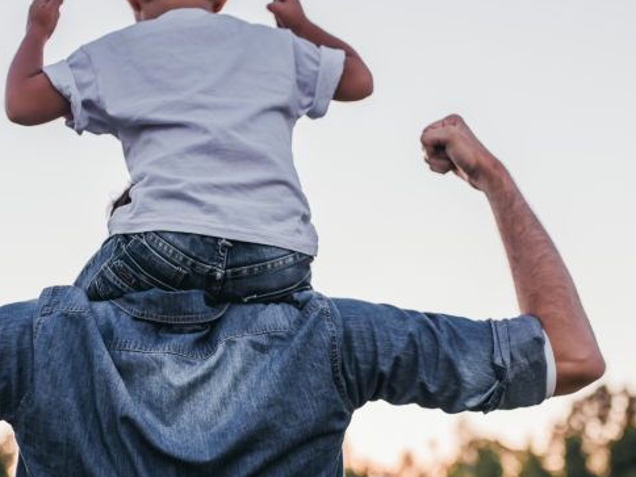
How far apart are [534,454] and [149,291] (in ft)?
187

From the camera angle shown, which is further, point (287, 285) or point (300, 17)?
point (300, 17)

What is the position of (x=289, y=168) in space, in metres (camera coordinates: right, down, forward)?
(-0.06, -0.15, 1.74)

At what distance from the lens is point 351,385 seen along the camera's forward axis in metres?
1.57

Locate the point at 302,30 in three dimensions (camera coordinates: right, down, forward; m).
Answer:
(-0.04, -0.53, 2.05)

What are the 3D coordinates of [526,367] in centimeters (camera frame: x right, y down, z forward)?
(40, 25, 158)

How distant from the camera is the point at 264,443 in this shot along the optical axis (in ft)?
4.88

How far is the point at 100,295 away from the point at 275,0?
90 centimetres

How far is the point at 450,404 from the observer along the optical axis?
1608mm

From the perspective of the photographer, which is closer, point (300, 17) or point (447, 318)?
point (447, 318)

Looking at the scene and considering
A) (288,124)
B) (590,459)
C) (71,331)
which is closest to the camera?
(71,331)

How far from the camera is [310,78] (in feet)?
6.10

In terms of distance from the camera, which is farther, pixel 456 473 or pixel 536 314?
pixel 456 473

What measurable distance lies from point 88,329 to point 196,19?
0.76 metres

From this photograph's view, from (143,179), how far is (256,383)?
0.49 meters

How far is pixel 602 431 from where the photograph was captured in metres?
54.8

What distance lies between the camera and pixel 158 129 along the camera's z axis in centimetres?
170

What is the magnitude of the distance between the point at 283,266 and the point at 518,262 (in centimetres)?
51

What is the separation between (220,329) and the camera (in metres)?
1.59

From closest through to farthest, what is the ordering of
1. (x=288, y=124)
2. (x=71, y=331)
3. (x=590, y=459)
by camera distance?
(x=71, y=331) → (x=288, y=124) → (x=590, y=459)

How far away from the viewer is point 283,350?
5.05 feet

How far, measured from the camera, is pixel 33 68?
1736mm

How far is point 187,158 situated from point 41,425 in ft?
1.95
